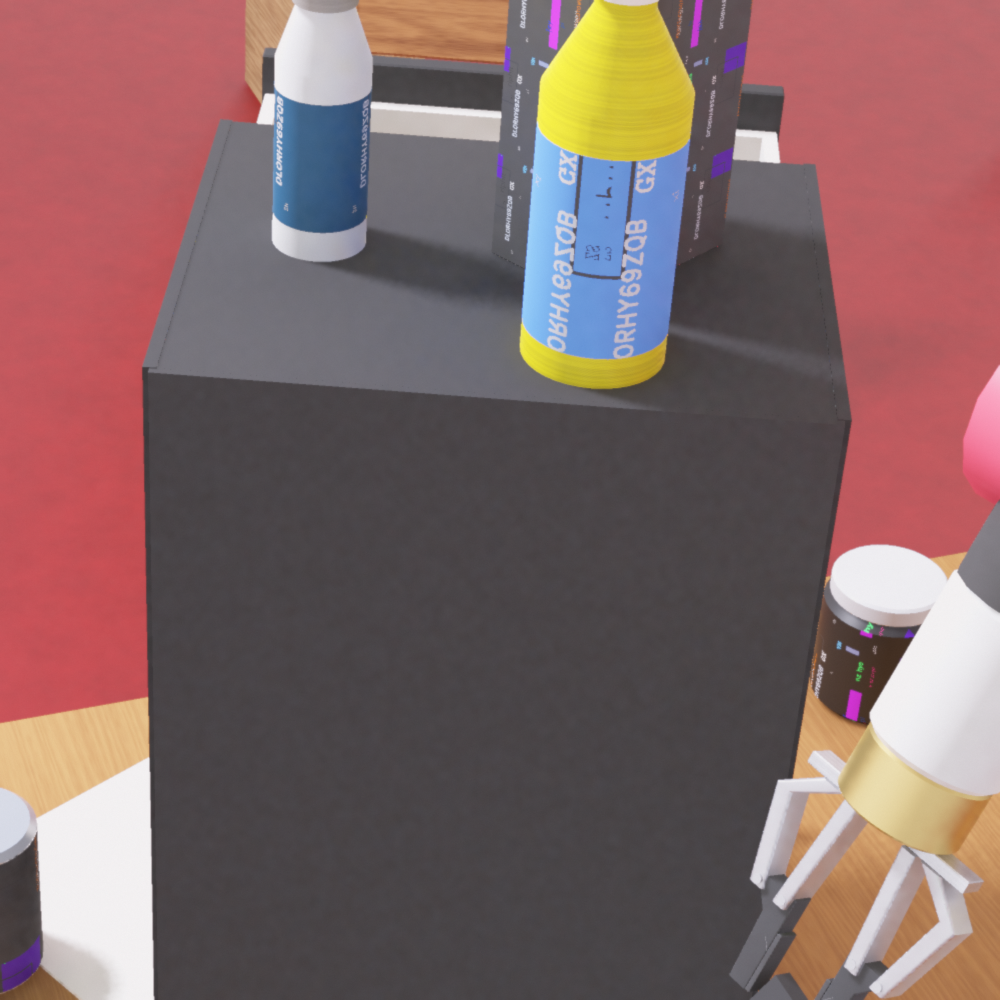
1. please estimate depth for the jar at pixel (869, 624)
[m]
1.74 m.
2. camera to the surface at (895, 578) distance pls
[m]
1.76 m.
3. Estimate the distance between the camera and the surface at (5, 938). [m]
1.49 m.
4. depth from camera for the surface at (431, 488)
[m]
1.12 m.
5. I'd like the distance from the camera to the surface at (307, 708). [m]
1.19 m.
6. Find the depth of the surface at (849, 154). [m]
4.46 m.
